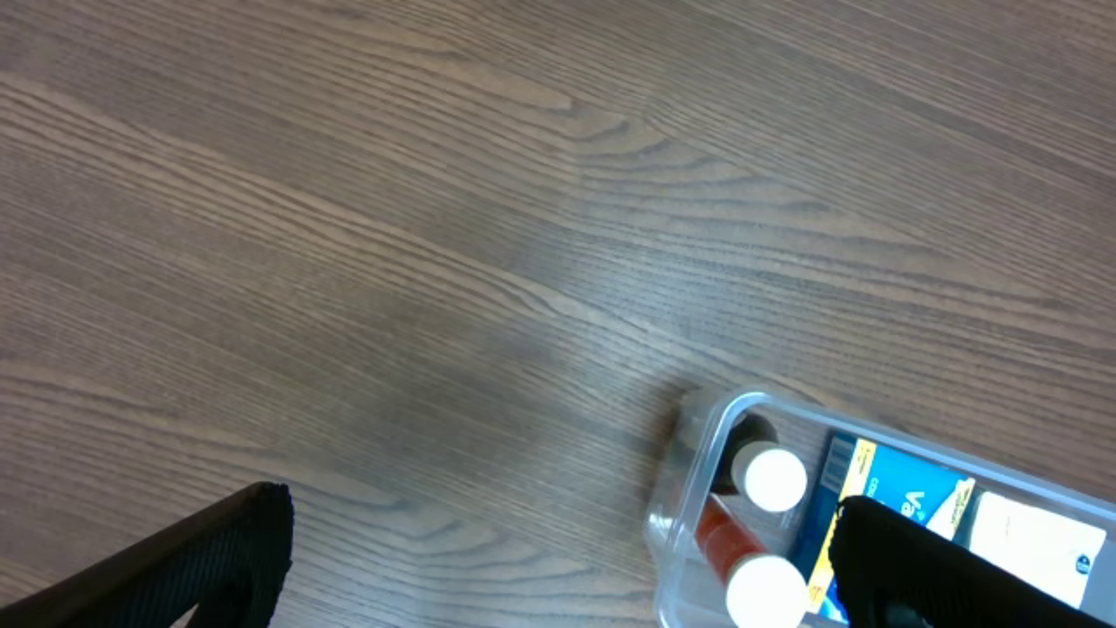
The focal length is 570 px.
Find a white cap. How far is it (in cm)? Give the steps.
Location: (764, 590)
Edge pixels: (728, 591), (806, 591)
Size in pixels = 806 − 728 = 78 px
Real size ≈ 3.3 cm
Distance = focal length × real size ÷ size in pixels = 570 × 3.3 ÷ 78 = 24.1 cm
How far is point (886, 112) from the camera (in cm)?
38.4
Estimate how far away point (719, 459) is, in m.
0.302
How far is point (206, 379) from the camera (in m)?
0.357
